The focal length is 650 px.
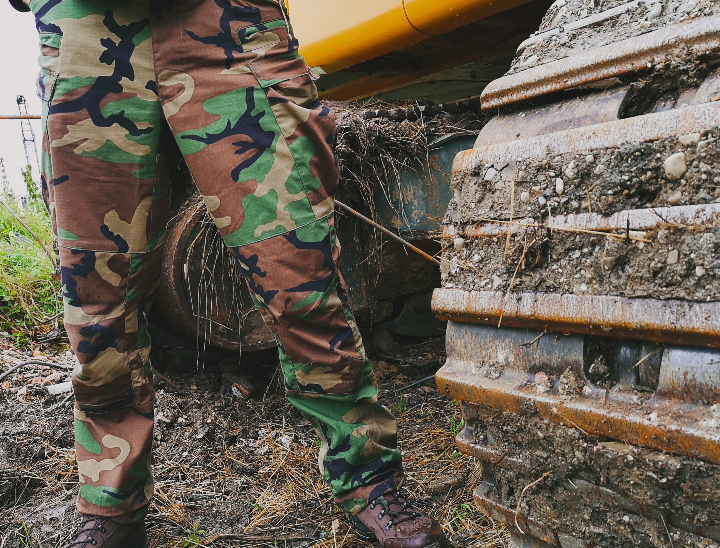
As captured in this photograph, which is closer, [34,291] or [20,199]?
[34,291]

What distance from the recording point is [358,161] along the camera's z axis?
2.38 metres

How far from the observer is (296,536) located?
1796mm

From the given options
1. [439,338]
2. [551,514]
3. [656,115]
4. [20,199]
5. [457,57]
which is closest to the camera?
[656,115]

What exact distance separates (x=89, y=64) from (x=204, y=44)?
0.27 meters

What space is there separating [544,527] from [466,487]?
92 cm

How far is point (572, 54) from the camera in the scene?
1.08 metres

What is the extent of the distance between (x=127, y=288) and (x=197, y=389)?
964 millimetres

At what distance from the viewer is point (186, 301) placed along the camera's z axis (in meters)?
2.31

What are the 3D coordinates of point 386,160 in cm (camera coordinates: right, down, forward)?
(10, -42, 238)

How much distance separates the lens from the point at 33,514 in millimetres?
2048

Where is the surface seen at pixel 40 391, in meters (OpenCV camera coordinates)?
(-1.36, 0.50, 2.82)

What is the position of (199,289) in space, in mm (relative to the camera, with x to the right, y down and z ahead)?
(-559, 55, 2292)

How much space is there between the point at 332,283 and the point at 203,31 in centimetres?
68

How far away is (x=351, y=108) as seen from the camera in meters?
2.63

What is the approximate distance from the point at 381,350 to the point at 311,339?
145cm

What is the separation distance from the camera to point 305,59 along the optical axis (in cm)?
236

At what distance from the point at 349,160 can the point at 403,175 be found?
8.1 inches

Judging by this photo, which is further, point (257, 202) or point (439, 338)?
point (439, 338)

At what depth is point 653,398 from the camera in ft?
2.76

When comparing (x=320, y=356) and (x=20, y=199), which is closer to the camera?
(x=320, y=356)

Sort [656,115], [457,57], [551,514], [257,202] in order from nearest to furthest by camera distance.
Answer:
[656,115], [551,514], [257,202], [457,57]

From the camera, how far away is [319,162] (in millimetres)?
1628
